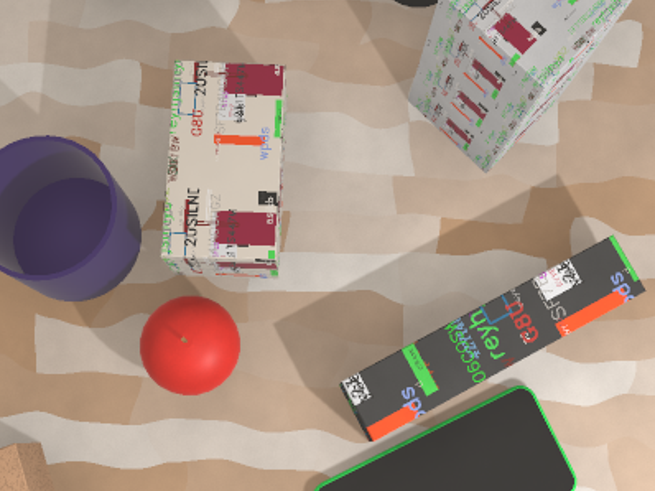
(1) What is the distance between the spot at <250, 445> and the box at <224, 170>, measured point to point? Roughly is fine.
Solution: 7 inches.
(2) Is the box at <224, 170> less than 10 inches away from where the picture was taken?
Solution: Nope.
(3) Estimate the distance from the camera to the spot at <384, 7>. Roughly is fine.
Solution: 28 inches.
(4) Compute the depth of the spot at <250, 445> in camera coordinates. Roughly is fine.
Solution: 26 inches.
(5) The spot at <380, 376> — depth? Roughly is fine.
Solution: 25 inches.
